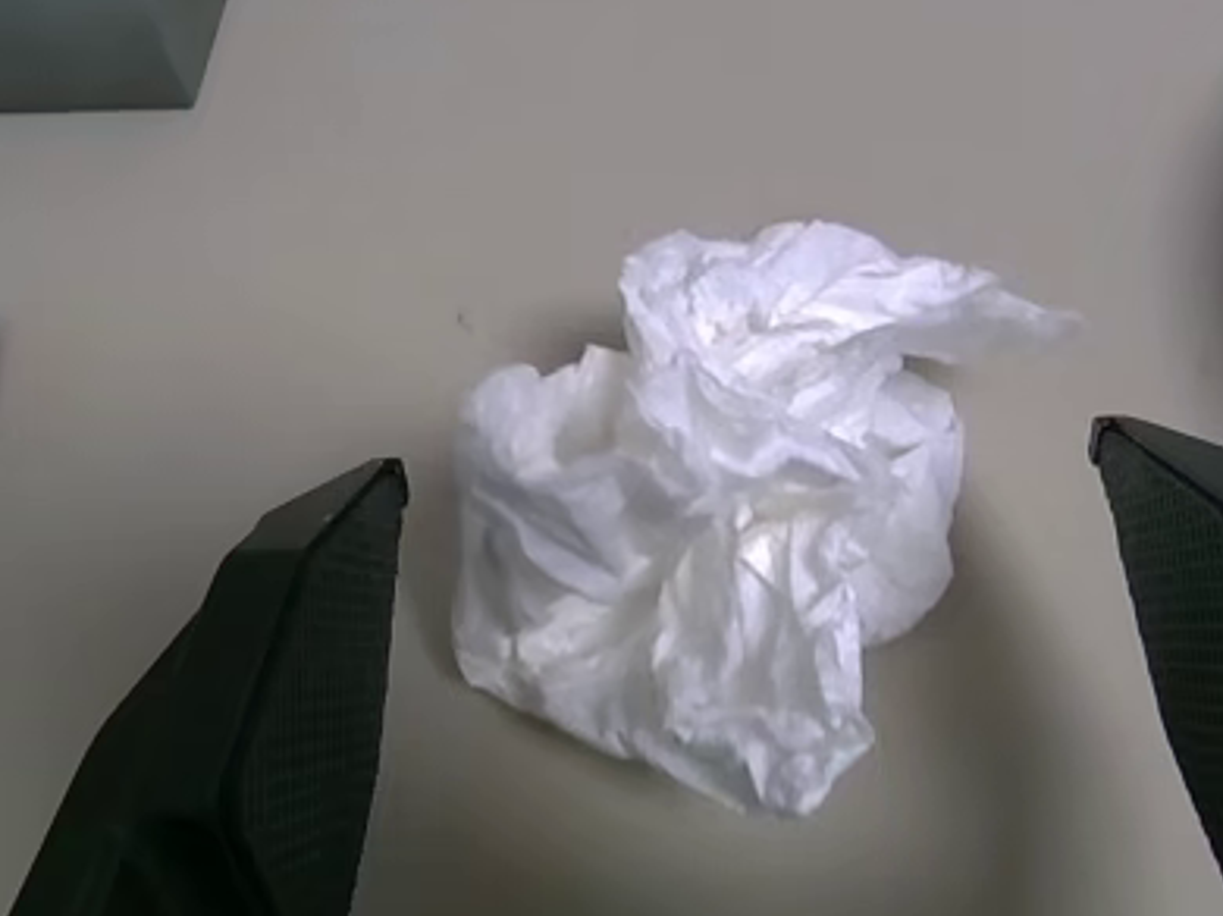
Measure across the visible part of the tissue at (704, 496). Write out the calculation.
True size ≈ 6.2 cm
Endpoints: (588, 741), (834, 225)
Size in the image = sqrt((834 - 588)^2 + (741 - 225)^2) = 572 px
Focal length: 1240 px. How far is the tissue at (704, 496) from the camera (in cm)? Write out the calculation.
Distance from the camera = focal length * true size / size in the image = 1240 * 6.2 / 572 = 13.4 cm
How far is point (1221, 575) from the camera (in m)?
0.100
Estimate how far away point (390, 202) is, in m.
0.178
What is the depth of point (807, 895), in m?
0.119
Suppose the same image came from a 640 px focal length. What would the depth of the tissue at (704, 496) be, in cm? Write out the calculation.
Distance from the camera = focal length * true size / size in the image = 640 * 6.2 / 572 = 6.9 cm
